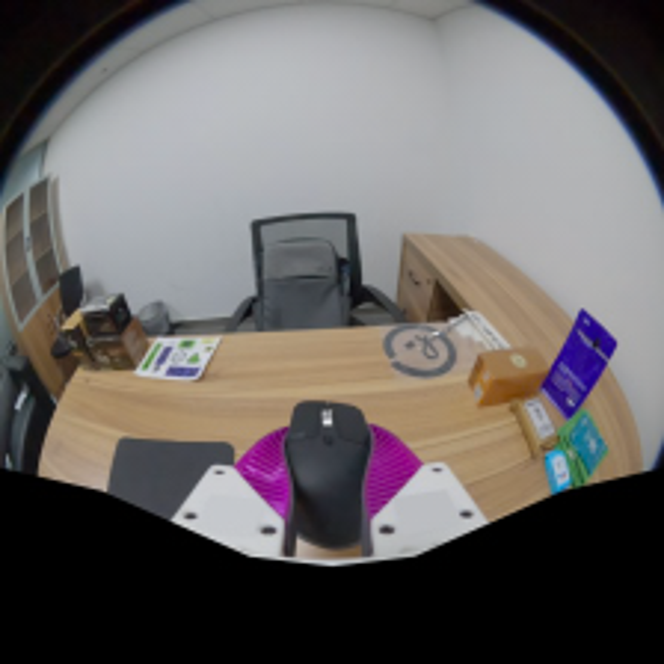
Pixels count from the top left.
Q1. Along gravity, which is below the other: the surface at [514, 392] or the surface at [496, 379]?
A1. The surface at [514, 392]

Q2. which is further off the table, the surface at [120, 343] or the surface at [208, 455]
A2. The surface at [120, 343]

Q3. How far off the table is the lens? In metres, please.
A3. 0.358m

